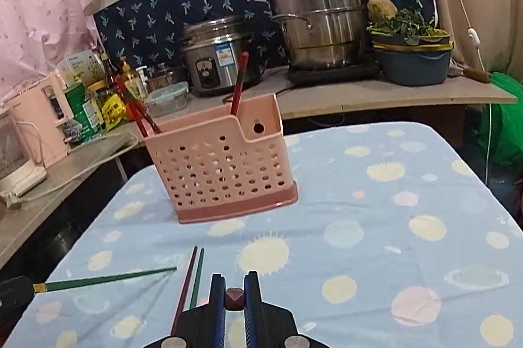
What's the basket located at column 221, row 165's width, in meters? The basket located at column 221, row 165: about 0.182 m.
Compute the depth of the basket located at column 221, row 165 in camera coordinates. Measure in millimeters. Close to 415 mm.
